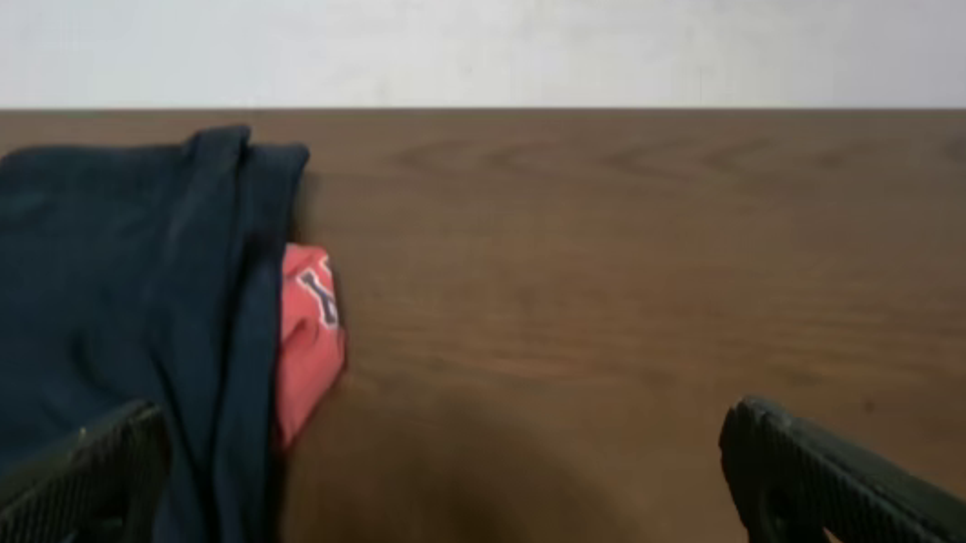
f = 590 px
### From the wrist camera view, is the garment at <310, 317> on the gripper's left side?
yes

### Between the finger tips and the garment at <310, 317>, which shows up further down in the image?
the finger tips

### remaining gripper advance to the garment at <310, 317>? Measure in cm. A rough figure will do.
22 centimetres

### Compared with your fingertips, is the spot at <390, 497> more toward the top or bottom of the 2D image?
bottom

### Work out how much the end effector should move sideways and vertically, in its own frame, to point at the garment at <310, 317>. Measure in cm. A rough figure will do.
8 centimetres left and 13 centimetres down

